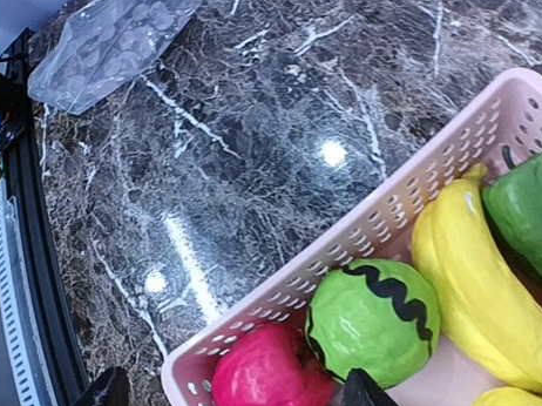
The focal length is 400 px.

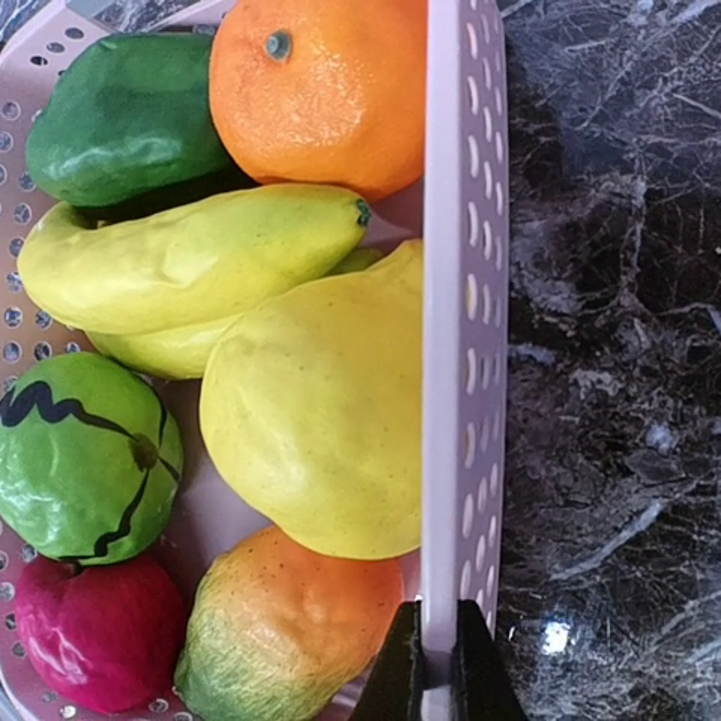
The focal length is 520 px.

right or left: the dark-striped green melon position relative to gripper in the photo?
Left

